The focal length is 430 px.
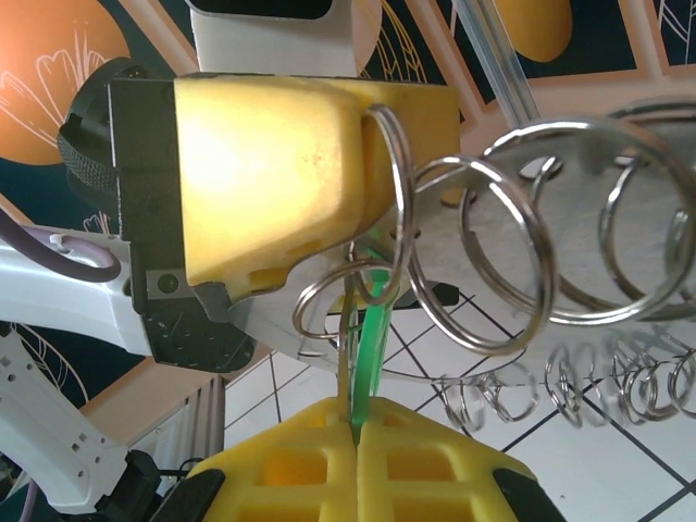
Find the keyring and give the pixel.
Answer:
(578,143)

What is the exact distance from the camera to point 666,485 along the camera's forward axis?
0.954ft

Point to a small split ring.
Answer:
(326, 284)

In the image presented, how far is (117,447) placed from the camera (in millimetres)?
456

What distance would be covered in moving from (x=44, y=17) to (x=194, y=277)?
0.699 metres

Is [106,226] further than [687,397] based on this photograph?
Yes

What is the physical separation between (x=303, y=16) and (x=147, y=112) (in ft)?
0.171

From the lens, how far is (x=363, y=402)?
0.083 meters

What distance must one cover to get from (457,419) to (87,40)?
0.672 metres

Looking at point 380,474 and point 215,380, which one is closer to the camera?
point 380,474

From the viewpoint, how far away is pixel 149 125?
0.381 feet

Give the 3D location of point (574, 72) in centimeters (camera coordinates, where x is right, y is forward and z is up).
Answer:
(32.4, 60.8, 27.6)

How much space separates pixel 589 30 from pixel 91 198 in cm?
60.5

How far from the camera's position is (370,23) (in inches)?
26.02

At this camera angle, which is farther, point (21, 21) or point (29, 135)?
point (29, 135)

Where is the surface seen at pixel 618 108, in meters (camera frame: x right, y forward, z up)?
(0.369, 0.580, 0.214)

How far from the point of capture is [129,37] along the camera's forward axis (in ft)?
1.944

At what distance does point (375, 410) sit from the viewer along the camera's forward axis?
0.273 ft

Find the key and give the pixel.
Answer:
(374, 326)

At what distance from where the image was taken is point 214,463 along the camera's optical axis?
66 mm
